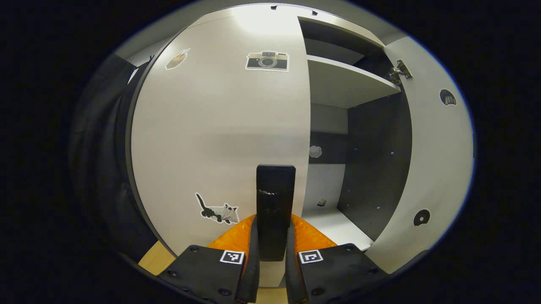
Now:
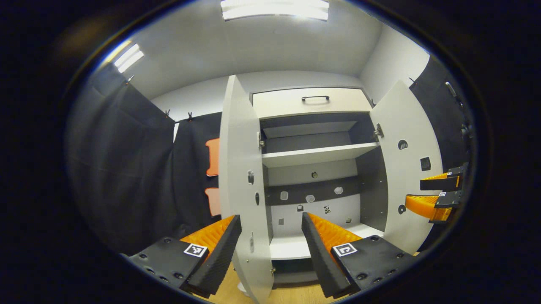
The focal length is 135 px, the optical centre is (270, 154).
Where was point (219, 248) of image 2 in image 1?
on the gripper
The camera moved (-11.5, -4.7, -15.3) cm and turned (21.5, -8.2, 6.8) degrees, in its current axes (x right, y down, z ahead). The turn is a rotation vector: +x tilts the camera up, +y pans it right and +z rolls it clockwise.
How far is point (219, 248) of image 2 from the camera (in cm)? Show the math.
In image 1: it moves with the camera, so can't triangulate
Estimated depth: about 6.7 cm
